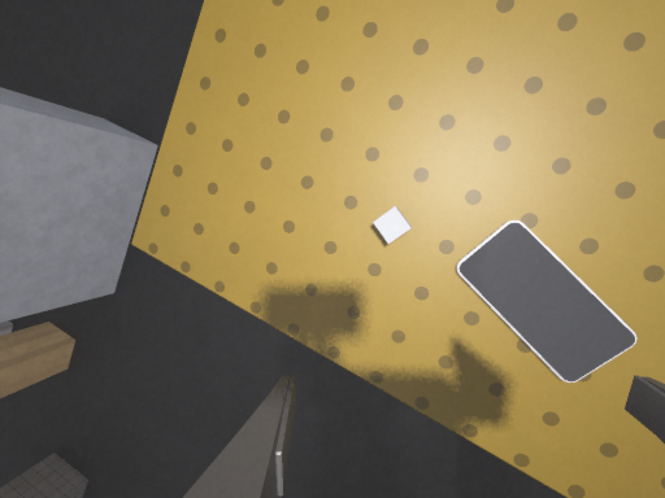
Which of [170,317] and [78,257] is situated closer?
[78,257]

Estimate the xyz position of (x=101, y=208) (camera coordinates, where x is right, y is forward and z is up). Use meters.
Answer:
(-0.908, 1.233, 0.161)

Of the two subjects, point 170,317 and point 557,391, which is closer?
point 557,391

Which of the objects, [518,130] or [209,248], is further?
[209,248]

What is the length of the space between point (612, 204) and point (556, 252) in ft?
0.193

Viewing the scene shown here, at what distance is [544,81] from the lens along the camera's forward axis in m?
0.278

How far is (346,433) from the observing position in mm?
1250

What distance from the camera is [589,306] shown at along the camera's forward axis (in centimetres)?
28.0

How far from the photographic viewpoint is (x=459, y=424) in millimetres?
331

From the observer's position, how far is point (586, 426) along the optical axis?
0.980 feet

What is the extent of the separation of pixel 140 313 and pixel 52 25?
1370 millimetres

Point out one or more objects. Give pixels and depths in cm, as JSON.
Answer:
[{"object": "cube", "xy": [392, 225], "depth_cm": 30.1}, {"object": "phone", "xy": [544, 302], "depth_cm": 28.9}]

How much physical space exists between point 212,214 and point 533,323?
364mm

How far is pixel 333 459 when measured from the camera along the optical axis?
4.194 feet

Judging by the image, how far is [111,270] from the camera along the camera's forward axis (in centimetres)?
141.1

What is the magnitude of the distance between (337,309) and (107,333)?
1.658 meters

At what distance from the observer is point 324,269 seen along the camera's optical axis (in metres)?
0.352

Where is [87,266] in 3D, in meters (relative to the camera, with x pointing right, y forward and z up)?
(-1.012, 1.294, -0.072)
